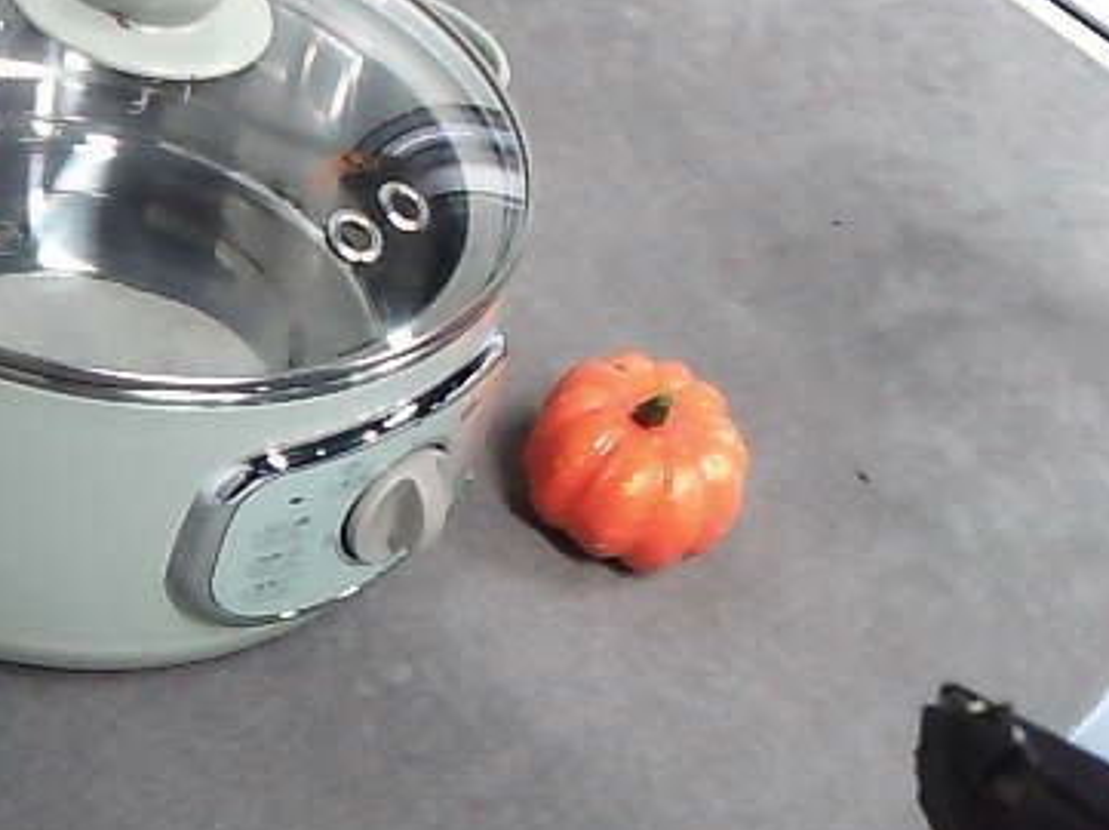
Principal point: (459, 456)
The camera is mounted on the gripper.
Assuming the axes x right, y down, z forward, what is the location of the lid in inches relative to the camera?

(-4.9, -4.3, 17.9)

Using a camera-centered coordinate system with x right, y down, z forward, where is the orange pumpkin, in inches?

(2.5, 0.0, 19.3)

